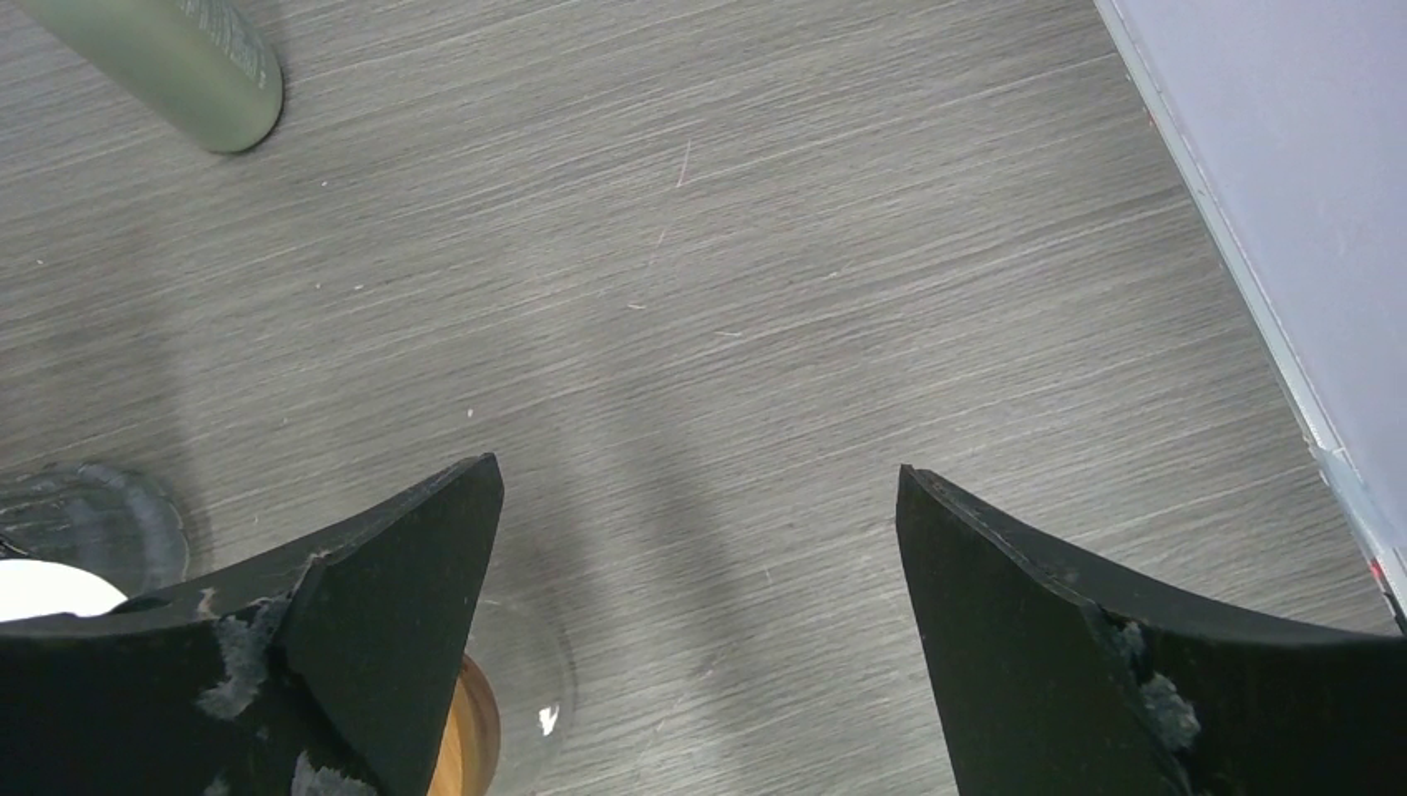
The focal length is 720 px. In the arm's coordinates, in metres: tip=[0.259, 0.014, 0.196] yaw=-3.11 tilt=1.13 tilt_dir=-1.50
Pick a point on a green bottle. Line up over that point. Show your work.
Green bottle: at (183, 50)
Where the gripper would land: (733, 537)
Gap right in the image ≈ -0.244 m
Gap up in the image ≈ 0.212 m
Image right, in the arm's axes = (cos(yaw), sin(yaw)) = (cos(-3.11), sin(-3.11)) = (-1.000, -0.032)
Image up, in the arm's axes = (-sin(yaw), cos(yaw)) = (0.032, -1.000)
Move = gap right * image right + gap up * image up = -0.244 * (-1.000, -0.032) + 0.212 * (0.032, -1.000) = (0.251, -0.204) m
Goal = tip + move = (0.259, 0.014) + (0.251, -0.204) = (0.510, -0.190) m
Length of the move = sqrt(0.251^2 + (-0.204)^2) = 0.323 m
Lined up before moving (within 0.02 m)? 0.323 >= 0.02, so no
